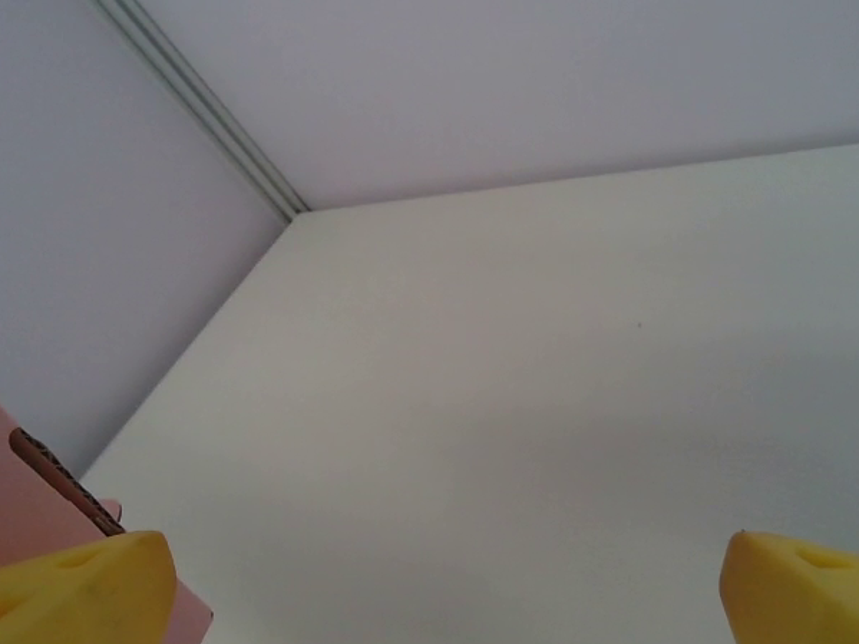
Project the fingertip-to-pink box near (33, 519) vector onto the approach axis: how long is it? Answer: 1.8 centimeters
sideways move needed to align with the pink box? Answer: 8.6 centimeters to the left
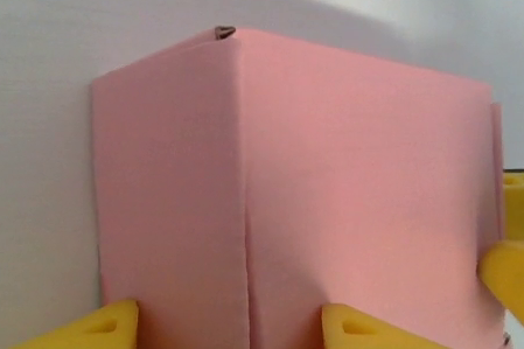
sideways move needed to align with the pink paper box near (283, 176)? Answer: 0.8 centimeters to the right
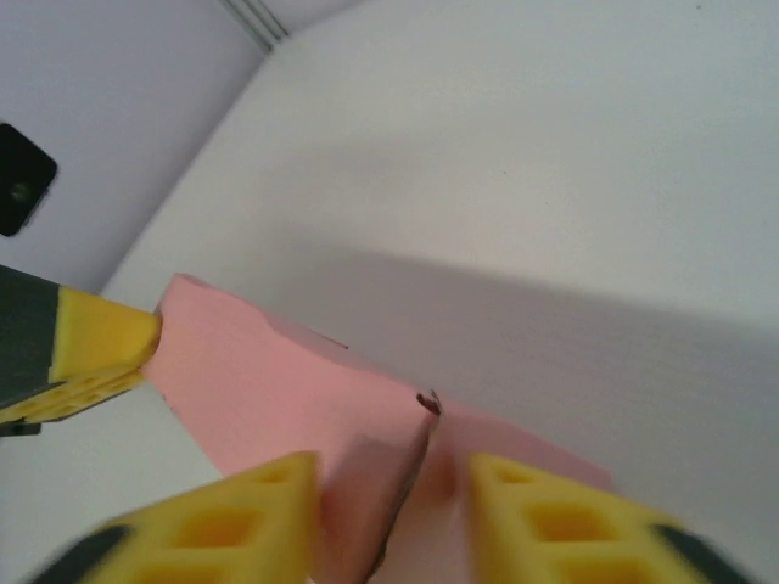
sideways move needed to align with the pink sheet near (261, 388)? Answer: 3.7 centimeters to the left
